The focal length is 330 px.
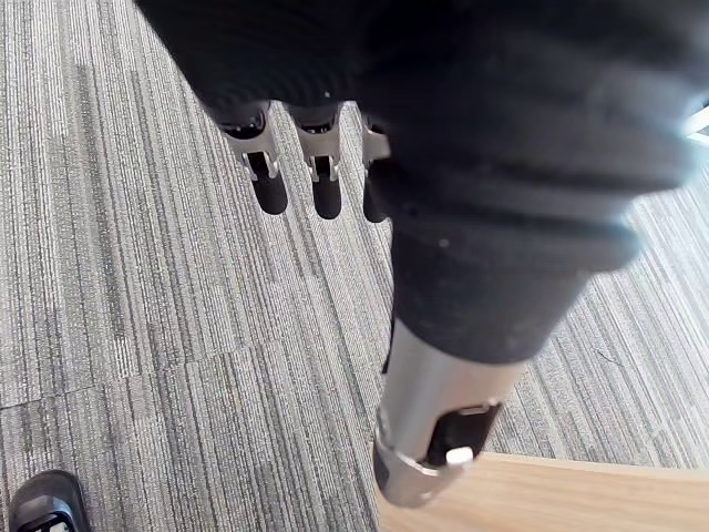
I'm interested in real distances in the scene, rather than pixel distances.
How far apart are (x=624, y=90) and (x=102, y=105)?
0.671 meters

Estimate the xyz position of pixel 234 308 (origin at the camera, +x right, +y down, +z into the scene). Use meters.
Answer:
(-0.192, 0.049, 0.493)

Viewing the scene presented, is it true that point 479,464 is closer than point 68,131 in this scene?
Yes

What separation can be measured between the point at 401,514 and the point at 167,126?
64.2 centimetres

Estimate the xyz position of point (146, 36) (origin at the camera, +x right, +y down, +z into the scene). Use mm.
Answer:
(-373, -410, 573)

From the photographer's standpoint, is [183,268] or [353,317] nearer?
[183,268]

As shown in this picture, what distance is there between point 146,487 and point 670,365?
137.0 cm

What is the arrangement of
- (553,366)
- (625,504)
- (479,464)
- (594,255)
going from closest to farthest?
(594,255) < (625,504) < (479,464) < (553,366)

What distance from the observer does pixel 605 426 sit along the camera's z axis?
0.801 metres

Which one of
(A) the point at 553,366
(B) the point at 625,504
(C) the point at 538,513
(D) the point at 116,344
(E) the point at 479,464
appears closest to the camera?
(B) the point at 625,504

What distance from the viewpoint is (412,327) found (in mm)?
56

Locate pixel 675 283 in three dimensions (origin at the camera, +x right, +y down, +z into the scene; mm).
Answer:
(1113, 28, 1201)

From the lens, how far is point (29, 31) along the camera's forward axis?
487 mm

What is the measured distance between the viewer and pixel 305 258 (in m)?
0.572

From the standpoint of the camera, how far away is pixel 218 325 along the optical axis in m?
0.476

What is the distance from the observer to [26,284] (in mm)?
396

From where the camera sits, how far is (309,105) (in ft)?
0.223

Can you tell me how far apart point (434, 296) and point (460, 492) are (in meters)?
0.328

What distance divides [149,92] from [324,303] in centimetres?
44.2

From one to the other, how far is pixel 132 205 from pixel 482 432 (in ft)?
1.834

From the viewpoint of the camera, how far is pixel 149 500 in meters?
0.383

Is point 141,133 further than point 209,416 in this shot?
Yes

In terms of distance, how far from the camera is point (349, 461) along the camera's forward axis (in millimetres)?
493
